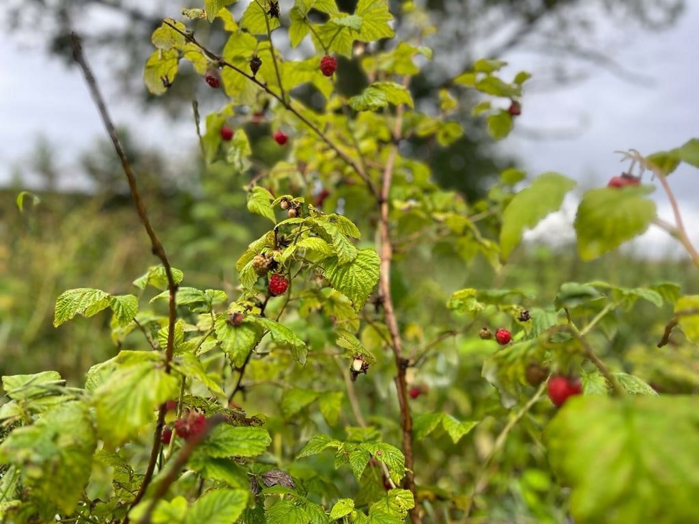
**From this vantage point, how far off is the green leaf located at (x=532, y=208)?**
39.4 cm

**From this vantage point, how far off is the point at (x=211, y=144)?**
75.8 cm

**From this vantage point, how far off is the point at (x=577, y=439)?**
34.0 cm

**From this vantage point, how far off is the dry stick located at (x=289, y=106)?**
62.7 cm

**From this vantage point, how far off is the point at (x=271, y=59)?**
66.0 cm

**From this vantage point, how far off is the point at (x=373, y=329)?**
72.2 cm

